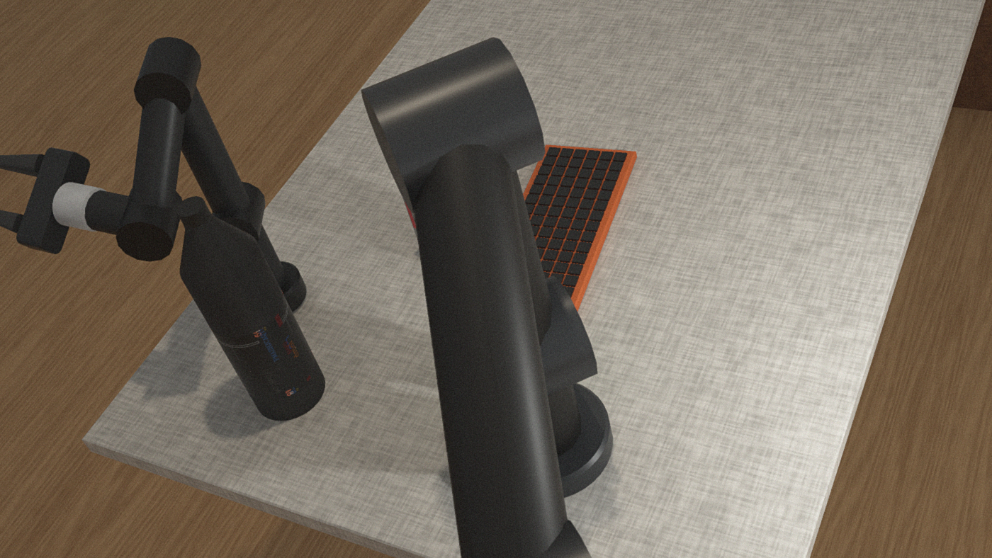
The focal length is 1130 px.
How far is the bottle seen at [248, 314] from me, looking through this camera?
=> about 121 cm
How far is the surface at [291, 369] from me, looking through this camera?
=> about 129 cm
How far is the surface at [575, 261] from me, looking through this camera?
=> about 140 cm
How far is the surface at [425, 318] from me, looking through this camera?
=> about 141 cm
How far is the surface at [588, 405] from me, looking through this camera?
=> about 122 cm
